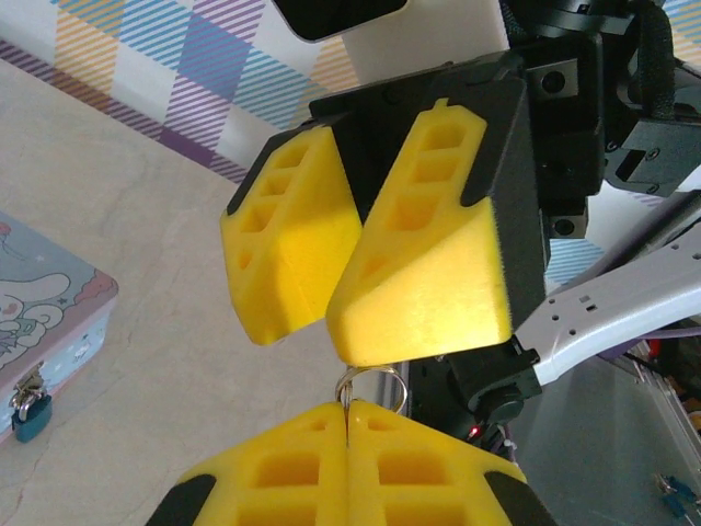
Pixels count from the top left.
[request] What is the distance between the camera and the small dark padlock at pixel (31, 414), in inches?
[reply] Around 11.1 inches.
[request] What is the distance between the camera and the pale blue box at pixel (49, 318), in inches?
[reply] Around 11.1 inches.
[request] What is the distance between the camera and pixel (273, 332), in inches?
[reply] Around 4.1 inches.
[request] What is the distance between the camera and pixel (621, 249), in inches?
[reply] Around 26.6 inches.
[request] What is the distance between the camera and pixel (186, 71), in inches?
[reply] Around 24.4 inches.
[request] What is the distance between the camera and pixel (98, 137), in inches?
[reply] Around 21.8 inches.
